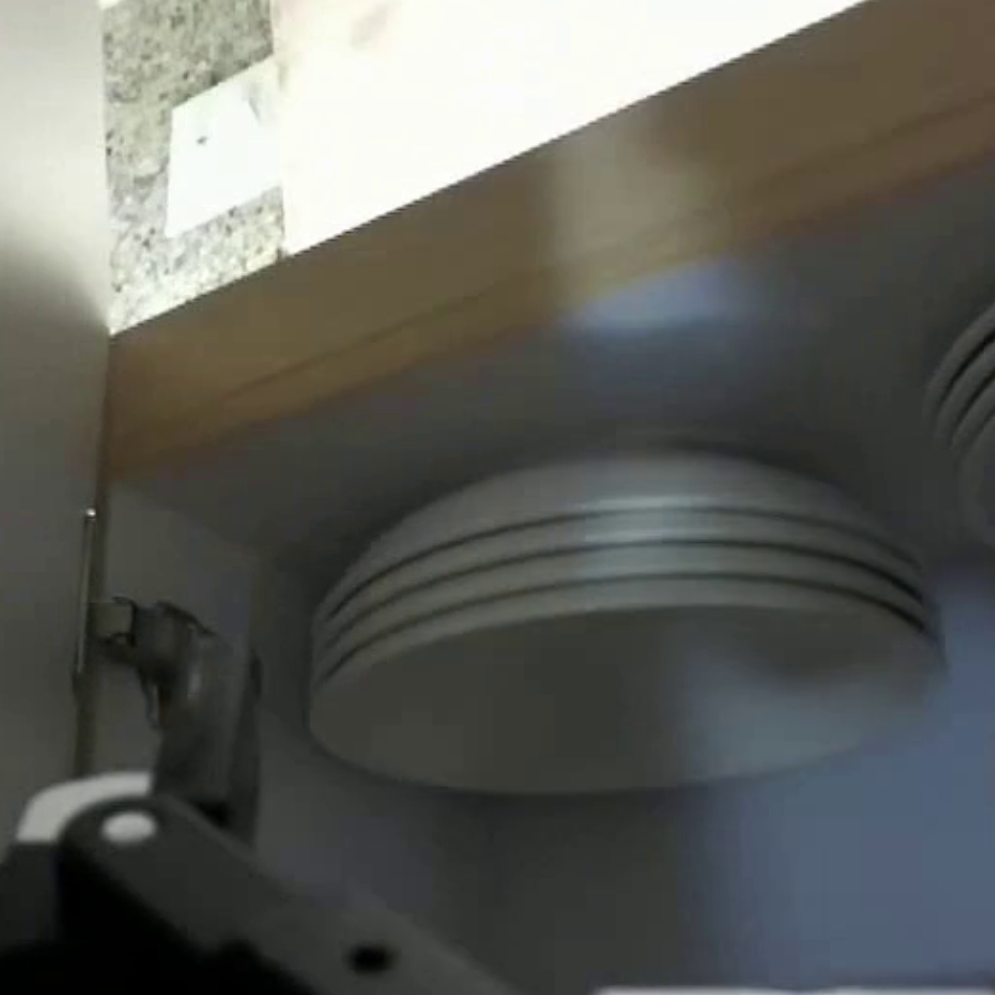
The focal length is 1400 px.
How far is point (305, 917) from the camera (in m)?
0.097
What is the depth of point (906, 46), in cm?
36.8
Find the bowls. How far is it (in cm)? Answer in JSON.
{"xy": [620, 632], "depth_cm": 46.2}
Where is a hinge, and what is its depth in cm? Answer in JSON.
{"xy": [190, 689], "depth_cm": 14.4}
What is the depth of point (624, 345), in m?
0.420
